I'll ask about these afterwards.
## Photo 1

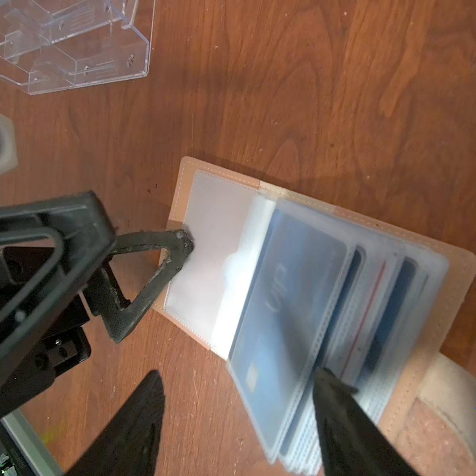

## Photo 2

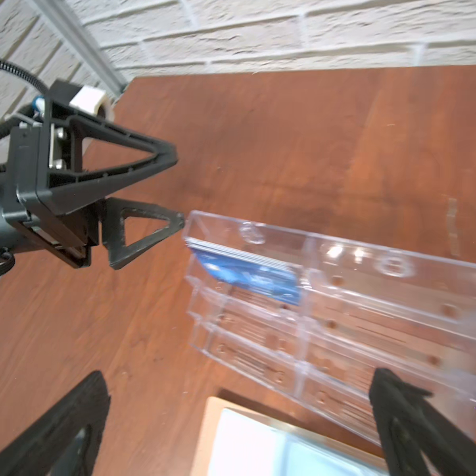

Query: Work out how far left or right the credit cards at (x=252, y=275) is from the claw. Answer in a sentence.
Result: The horizontal offset in the image from the tool tip to the credit cards at (x=252, y=275) is 0.8cm to the right.
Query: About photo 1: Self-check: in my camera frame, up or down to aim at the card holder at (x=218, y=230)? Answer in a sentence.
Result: In the gripper's camera frame, the direction toward the card holder at (x=218, y=230) is up.
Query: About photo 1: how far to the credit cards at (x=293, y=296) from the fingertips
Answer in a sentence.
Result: The separation between the fingertips and the credit cards at (x=293, y=296) measures 4.1cm.
